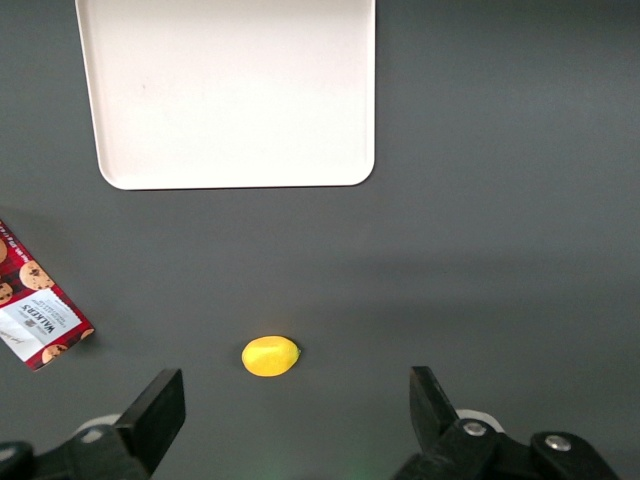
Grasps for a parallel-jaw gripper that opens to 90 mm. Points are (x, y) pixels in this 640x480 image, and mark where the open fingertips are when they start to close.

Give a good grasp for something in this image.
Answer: [[254, 328], [285, 373]]

